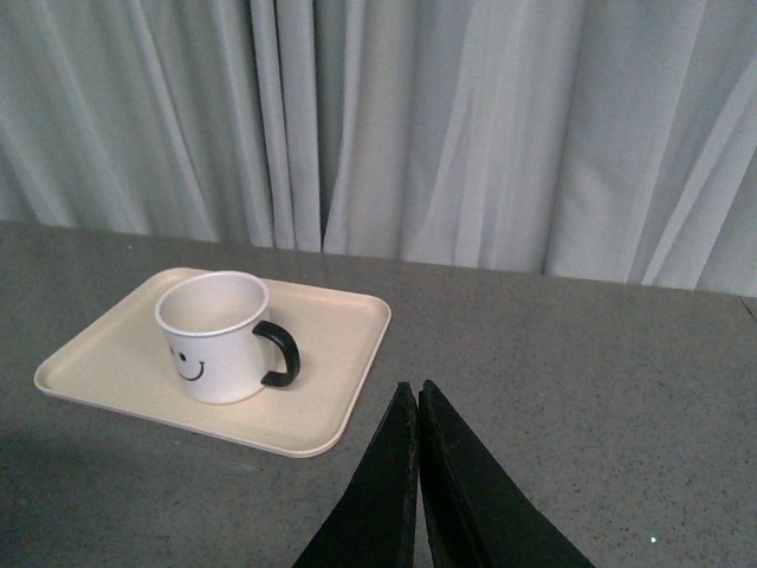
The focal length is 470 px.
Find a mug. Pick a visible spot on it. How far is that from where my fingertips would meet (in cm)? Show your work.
Where the fingertips would meet: pixel (415, 395), depth ≈ 10.0 cm
Mug: pixel (221, 337), depth ≈ 36.9 cm
Forward = object depth - fingertip depth = 36.9 - 10.0 = 26.9 cm
Right of the fingertips ≈ -13.1 cm
Down from the fingertips ≈ 1.5 cm
Straight-line distance = √(forward² + right² + down²) = √(26.9² + (-13.1)² + 1.5²) = 30.0 cm
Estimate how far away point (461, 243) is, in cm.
59.9
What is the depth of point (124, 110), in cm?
63.0
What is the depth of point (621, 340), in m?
0.50
